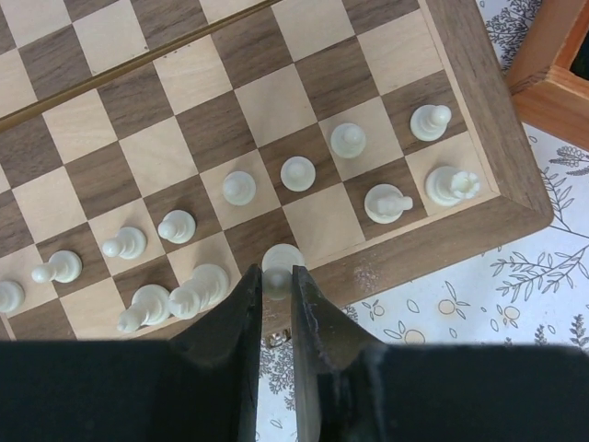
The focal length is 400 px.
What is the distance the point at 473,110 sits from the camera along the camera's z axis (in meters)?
0.183

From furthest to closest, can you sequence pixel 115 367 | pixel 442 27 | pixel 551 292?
1. pixel 551 292
2. pixel 442 27
3. pixel 115 367

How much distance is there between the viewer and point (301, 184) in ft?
0.600

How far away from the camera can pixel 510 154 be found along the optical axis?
18.3 centimetres

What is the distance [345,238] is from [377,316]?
0.055 metres

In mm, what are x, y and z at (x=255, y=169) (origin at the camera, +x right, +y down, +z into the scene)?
(-19, -24, 188)

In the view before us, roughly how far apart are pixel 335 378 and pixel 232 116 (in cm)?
16.1

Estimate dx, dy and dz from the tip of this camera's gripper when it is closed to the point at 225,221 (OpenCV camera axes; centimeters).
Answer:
(-2.7, -2.0, 4.1)

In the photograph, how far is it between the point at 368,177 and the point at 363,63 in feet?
0.171

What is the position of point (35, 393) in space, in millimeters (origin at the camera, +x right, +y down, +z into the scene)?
(-21, 14, 30)

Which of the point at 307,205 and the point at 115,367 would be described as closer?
the point at 115,367

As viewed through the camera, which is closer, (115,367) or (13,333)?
(115,367)

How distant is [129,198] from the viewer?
19.1cm

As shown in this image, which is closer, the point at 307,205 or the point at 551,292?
the point at 307,205

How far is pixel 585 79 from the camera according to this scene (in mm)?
158

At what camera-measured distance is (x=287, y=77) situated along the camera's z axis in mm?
185

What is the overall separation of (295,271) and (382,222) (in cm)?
6.6

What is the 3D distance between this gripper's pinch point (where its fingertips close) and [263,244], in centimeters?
4.3

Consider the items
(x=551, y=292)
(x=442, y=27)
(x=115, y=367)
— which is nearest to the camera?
(x=115, y=367)

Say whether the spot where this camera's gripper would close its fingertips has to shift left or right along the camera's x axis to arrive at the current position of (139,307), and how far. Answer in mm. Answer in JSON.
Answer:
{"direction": "left", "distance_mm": 63}

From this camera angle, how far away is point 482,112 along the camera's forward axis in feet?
0.599

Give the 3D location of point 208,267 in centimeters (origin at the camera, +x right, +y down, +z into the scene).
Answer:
(-4.1, 2.2, 18.6)

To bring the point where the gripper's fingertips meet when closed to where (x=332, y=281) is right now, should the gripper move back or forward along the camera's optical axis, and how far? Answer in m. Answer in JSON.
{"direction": "forward", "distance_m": 0.041}

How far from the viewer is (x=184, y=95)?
187 mm

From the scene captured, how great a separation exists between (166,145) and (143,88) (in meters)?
0.029

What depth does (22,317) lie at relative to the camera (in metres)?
0.197

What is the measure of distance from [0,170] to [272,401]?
7.35 inches
